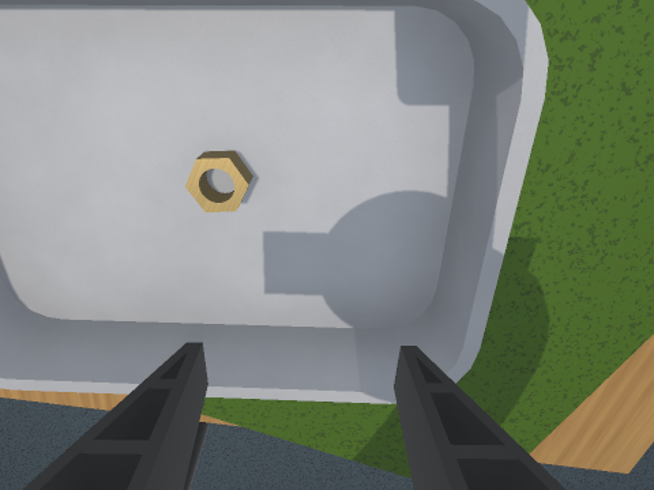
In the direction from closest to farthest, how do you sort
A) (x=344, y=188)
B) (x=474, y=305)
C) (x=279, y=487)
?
(x=474, y=305) → (x=344, y=188) → (x=279, y=487)

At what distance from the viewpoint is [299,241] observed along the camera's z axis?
21.2cm

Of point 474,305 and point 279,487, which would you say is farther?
point 279,487

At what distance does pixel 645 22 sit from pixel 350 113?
0.12 m

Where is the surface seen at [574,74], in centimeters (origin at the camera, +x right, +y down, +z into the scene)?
(10.5, -7.3, 18.0)

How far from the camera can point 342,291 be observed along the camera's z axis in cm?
22.6

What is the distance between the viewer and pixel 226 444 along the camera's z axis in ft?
4.39

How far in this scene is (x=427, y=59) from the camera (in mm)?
173

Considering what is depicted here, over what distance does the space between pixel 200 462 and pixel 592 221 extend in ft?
4.95

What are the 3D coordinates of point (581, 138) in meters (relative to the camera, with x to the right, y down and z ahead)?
(0.116, -0.049, 0.192)

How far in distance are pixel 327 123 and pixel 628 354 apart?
0.23m

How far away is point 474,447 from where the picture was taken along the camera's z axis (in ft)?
0.29

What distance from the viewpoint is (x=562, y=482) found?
4.642 ft

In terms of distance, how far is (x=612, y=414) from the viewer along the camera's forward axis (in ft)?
0.91

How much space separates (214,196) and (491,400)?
21.6cm

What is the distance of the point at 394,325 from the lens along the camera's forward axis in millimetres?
237
